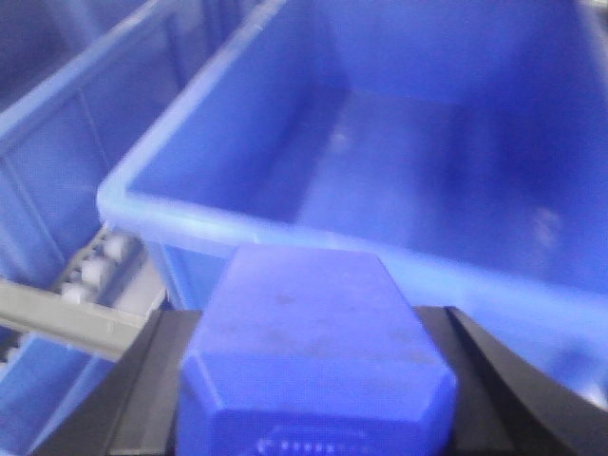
From the lens, the point at x=48, y=271 is about 18.6 inches away.
The distance from the camera to the point at x=92, y=281 is 19.0 inches.
Of the two, the point at x=516, y=340 and the point at x=279, y=253, the one nearest the camera is the point at x=279, y=253.
The point at x=574, y=14 lies at roughly 18.9 inches from the camera.
As the crow flies, the point at x=92, y=281 to the point at x=279, y=253 is 17.2 inches.
The camera is separated from the point at x=557, y=227 by 17.4 inches.
The point at x=99, y=172 is at a depth of 19.7 inches.
